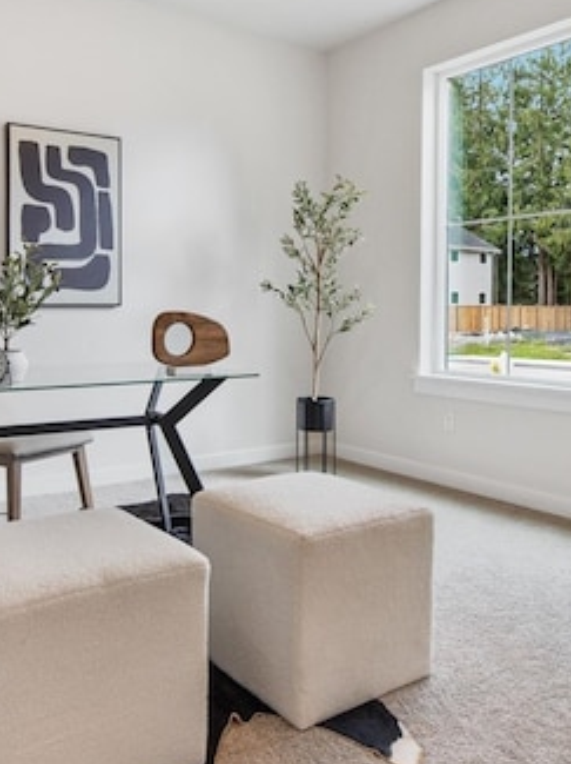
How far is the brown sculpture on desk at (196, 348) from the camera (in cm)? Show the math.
Edges: (150, 339), (230, 339)
Physical size ≈ 32.8 cm
Size in the image = 230 - 150 = 80 px
Focal length ≈ 730 px
Distance from the camera = focal length × physical size / size in the image = 730 × 32.8 / 80 = 299.3 cm
